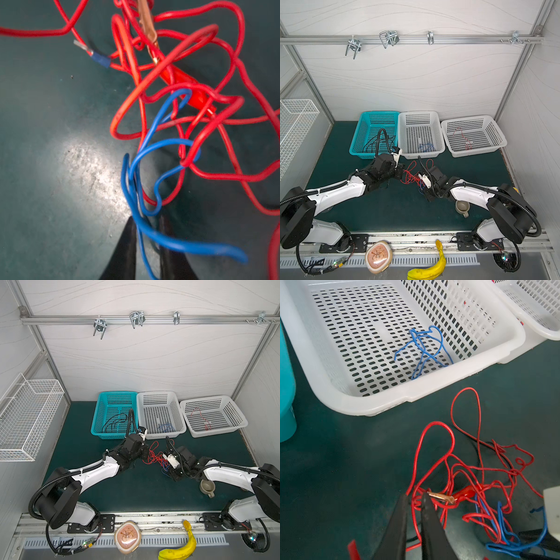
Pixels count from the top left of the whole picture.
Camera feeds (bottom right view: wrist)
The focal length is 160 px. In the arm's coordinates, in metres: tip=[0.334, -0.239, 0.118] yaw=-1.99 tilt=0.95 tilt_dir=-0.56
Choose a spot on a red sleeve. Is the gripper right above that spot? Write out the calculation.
Red sleeve: at (465, 494)
Going straight down, the gripper lands at: (394, 501)
Gap right in the image ≈ 0.087 m
Gap up in the image ≈ 0.006 m
Image right, in the arm's axes = (cos(yaw), sin(yaw)) = (cos(-1.99), sin(-1.99)) = (-0.407, -0.913)
Image up, in the arm's axes = (-sin(yaw), cos(yaw)) = (0.913, -0.407)
Move = gap right * image right + gap up * image up = 0.087 * (-0.407, -0.913) + 0.006 * (0.913, -0.407) = (-0.030, -0.082) m
Goal = tip + move = (0.334, -0.239) + (-0.030, -0.082) = (0.304, -0.321) m
Distance to move = sqrt((-0.030)^2 + (-0.082)^2) = 0.087 m
Lined up (within 0.02 m)? 0.087 >= 0.02, so no
